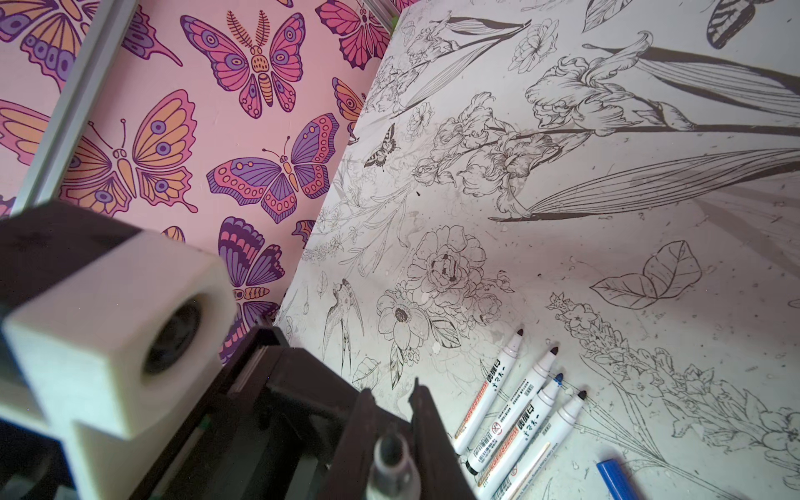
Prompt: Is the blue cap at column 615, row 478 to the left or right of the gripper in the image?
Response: right

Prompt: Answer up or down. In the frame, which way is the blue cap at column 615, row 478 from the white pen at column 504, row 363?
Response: down

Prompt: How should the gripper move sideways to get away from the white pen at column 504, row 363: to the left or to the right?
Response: left

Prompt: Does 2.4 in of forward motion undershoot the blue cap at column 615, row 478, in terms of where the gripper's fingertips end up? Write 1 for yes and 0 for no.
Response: 0

